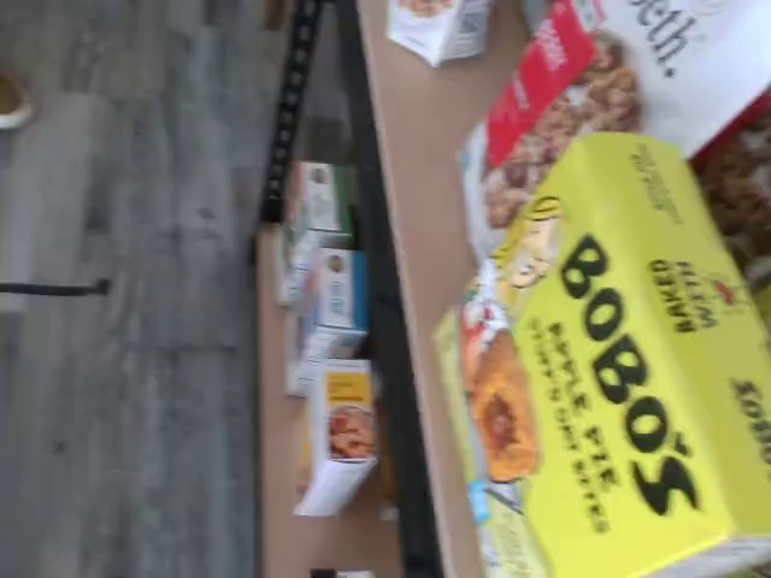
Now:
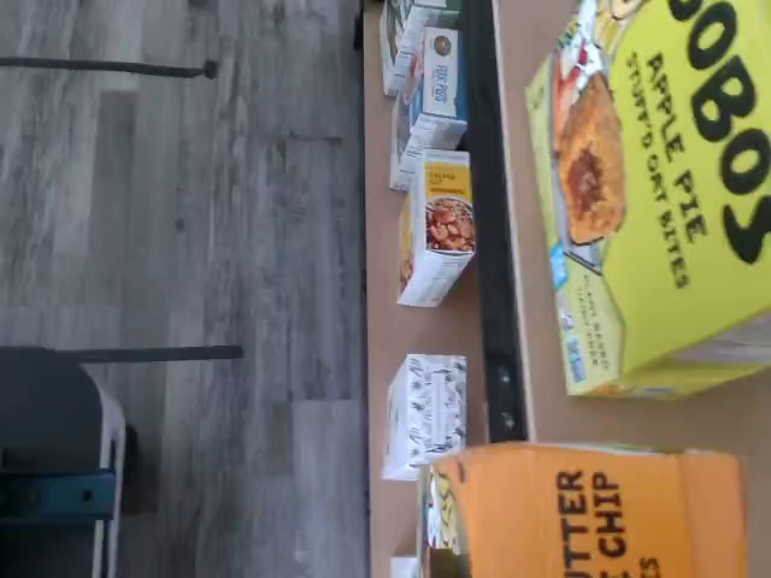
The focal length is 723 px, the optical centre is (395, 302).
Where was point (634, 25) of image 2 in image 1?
[533, 295]
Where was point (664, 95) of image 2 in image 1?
[566, 358]
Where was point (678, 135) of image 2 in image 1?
[583, 394]
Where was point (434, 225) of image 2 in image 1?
[335, 434]
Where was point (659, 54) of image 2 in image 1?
[558, 323]
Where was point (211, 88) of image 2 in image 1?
[102, 305]
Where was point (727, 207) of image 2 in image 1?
[634, 462]
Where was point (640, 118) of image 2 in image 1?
[546, 375]
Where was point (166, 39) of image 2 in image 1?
[57, 257]
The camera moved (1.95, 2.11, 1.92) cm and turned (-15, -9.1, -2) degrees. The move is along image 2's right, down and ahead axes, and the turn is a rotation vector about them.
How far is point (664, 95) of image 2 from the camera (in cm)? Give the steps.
Same point in image 1: (566, 358)
Lens distortion: small
Corrected for the turn = (566, 358) rotated by (15, 9.1, 2) degrees = (698, 173)
Parallax in y = 173 - 95 = 78 px
Pixels from centre = 173 - 302 = -129 px
Depth = (focal length * move down - pixels from centre * move ahead) / parallax = (723 * 2.11 - (-129) * 1.92) / 78 = (1525.53 - (-247.68)) / 78 = 1773.21 / 78 = 22.7 cm
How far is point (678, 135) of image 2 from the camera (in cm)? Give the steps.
Same point in image 1: (583, 394)
Lens distortion: small
Corrected for the turn = (583, 394) rotated by (15, 9.1, 2) degrees = (712, 212)
Parallax in y = 212 - 135 = 77 px
Pixels from centre = 212 - 302 = -90 px
Depth = (focal length * move down - pixels from centre * move ahead) / parallax = (723 * 2.11 - (-90) * 1.92) / 77 = (1525.53 - (-172.8)) / 77 = 1698.33 / 77 = 22.1 cm
